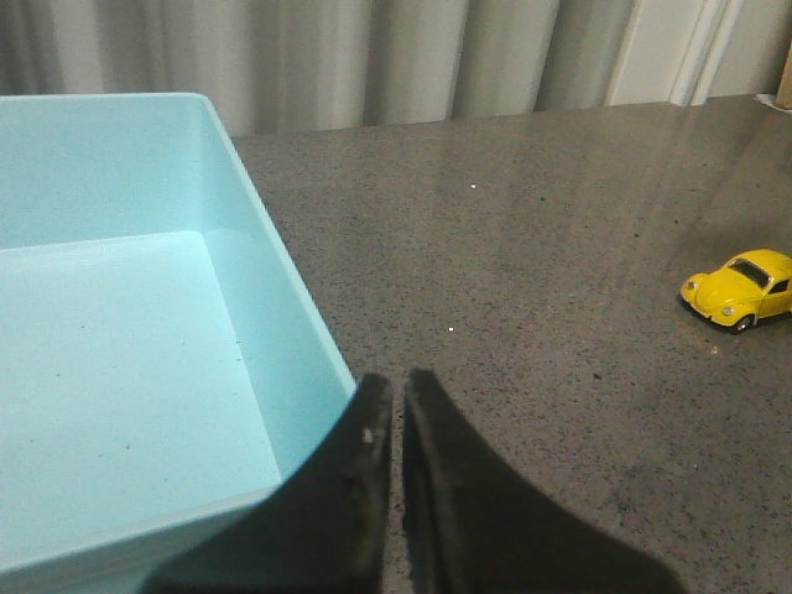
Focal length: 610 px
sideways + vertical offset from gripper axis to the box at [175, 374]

Left by 4.5 in, then down by 3.6 in.

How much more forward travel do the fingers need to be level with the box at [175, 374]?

7.4 in.

